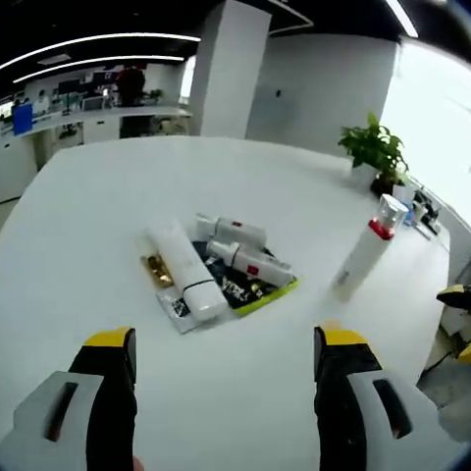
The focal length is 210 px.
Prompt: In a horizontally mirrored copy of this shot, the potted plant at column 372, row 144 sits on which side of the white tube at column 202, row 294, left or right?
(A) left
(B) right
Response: A

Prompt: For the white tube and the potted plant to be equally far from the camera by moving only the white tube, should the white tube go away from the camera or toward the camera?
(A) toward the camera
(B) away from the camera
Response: B

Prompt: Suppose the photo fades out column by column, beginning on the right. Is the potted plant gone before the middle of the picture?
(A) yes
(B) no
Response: A

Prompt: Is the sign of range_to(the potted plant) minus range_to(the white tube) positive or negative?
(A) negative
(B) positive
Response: B

